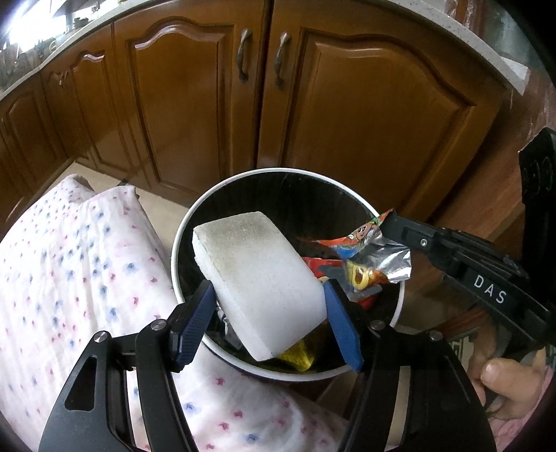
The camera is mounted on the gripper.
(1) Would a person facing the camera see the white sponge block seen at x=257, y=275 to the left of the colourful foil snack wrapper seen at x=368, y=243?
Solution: no
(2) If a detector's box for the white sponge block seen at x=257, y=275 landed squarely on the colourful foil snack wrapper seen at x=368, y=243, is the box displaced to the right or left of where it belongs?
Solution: right
